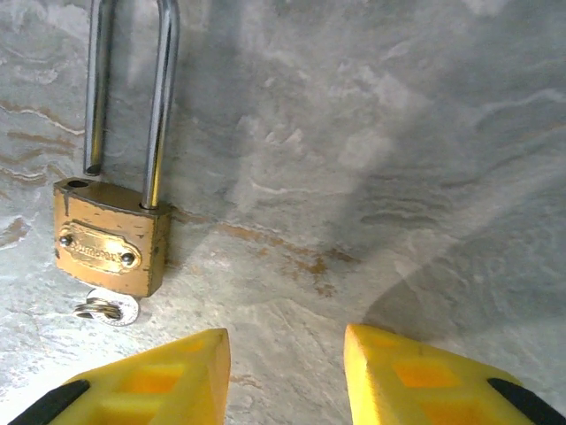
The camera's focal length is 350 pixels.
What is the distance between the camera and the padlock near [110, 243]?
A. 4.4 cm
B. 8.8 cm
B.
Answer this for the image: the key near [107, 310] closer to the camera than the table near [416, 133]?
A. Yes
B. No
B.
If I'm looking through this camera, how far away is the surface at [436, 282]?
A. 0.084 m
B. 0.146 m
A.
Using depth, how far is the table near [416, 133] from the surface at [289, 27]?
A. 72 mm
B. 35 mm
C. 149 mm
B.
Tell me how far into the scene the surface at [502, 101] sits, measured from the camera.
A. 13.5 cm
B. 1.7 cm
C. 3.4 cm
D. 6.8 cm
D.
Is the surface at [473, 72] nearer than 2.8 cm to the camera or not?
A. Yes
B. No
B.
